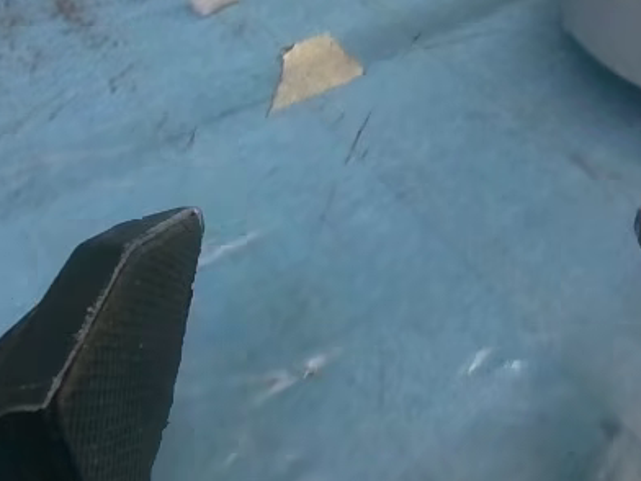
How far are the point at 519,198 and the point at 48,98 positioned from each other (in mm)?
126

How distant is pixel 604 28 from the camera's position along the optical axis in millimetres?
144

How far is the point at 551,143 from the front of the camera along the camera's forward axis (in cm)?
15.4

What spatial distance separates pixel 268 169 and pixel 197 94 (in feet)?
0.120

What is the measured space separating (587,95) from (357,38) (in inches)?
2.64

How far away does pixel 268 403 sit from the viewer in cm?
11.6

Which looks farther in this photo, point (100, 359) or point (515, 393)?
point (515, 393)

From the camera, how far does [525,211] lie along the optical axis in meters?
0.140

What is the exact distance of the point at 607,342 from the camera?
0.119 metres

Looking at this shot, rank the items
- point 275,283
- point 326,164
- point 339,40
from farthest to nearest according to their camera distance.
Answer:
point 339,40 > point 326,164 > point 275,283

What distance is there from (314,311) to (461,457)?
0.125 feet

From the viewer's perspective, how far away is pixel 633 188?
0.470ft

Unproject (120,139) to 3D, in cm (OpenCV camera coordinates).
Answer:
(-5.0, -2.5, 16.3)

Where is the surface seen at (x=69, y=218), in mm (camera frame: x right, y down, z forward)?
(-56, -5, 147)

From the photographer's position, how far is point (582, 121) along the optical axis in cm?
15.8

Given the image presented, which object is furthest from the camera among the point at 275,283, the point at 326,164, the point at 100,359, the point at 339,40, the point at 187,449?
the point at 339,40

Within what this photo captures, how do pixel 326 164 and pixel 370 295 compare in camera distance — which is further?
pixel 326 164

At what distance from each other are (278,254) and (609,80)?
0.103 metres

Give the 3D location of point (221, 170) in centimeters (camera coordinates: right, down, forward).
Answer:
(-2.3, -1.7, 15.4)

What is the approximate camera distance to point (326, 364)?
120mm

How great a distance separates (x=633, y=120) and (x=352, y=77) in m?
0.074

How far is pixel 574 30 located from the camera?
15.4 cm

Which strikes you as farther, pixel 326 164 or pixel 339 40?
pixel 339 40
